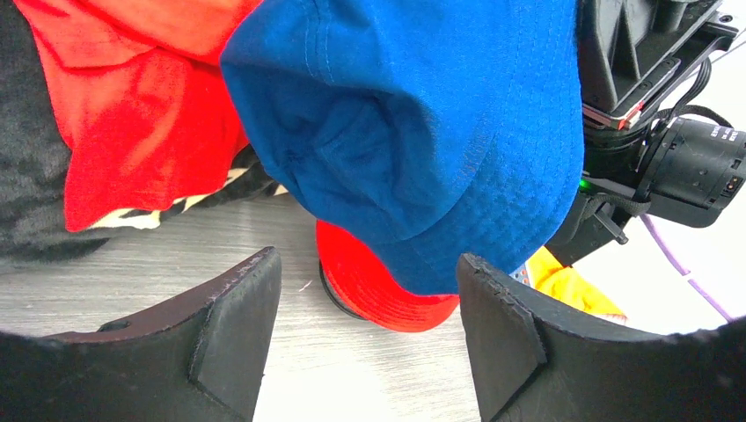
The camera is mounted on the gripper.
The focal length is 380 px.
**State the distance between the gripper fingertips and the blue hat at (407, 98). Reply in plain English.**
Around 6.7 cm, I'd say.

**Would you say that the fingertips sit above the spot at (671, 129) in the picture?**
No.

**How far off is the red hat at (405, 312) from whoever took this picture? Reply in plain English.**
44.0 cm from the camera.

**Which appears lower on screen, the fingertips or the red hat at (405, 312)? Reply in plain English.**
The red hat at (405, 312) is lower in the photo.

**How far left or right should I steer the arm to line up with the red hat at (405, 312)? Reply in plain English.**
Should be 4.0 cm to the right.

